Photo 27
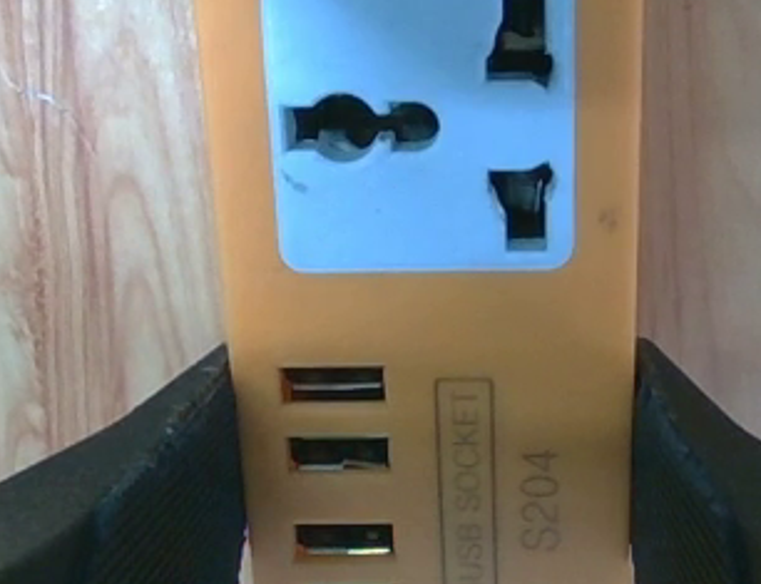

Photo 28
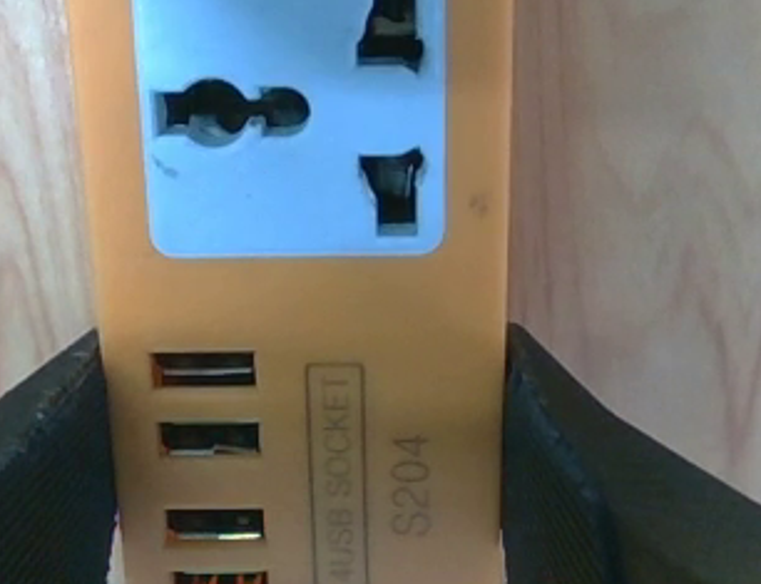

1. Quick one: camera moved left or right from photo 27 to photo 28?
right
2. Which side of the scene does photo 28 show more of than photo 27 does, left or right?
right
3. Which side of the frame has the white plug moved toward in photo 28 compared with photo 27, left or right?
left
